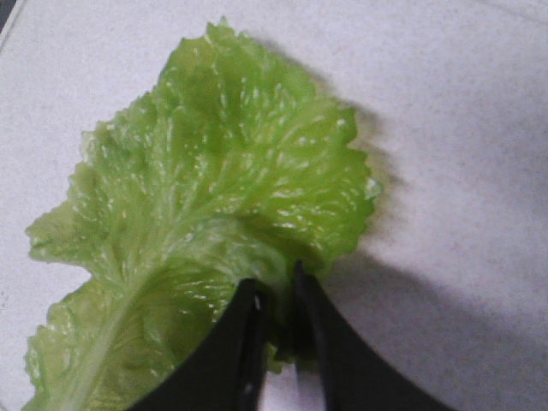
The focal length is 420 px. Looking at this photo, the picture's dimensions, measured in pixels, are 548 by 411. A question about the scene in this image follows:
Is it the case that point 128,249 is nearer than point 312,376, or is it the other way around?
point 312,376

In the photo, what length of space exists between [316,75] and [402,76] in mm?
27

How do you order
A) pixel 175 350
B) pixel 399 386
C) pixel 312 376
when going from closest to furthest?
pixel 399 386 < pixel 312 376 < pixel 175 350

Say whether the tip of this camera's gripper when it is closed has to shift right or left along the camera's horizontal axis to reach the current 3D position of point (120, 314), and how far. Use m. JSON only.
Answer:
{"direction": "left", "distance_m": 0.047}

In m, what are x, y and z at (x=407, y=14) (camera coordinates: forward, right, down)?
(0.132, 0.042, -0.056)

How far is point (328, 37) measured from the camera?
0.140 metres

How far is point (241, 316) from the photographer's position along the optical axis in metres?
0.091

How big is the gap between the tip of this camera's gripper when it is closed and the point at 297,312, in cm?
0.8

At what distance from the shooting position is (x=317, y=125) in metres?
0.130

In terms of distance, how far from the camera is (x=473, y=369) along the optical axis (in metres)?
0.117

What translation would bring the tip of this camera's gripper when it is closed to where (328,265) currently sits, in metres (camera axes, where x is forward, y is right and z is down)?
(0.010, 0.014, -0.011)

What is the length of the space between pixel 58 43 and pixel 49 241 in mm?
87

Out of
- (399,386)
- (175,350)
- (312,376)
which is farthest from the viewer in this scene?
(175,350)

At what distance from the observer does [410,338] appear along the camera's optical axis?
4.84 inches

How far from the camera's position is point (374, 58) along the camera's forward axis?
5.29 inches

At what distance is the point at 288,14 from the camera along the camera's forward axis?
5.73 inches

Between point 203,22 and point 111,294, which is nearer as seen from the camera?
point 111,294

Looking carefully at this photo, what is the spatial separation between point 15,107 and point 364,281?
0.162 m

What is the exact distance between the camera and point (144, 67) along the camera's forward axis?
0.163m

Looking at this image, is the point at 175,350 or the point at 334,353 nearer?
the point at 334,353

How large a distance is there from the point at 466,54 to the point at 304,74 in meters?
0.048

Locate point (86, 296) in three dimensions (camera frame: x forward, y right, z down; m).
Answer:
(0.135, -0.059, 0.032)

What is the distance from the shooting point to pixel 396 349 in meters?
0.124

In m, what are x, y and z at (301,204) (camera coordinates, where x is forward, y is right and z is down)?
(0.128, 0.009, 0.003)

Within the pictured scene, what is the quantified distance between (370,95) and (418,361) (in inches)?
3.18

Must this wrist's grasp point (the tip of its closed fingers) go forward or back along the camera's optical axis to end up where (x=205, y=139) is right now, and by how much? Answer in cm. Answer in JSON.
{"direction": "forward", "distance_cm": 1.9}

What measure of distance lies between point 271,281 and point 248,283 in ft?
0.033
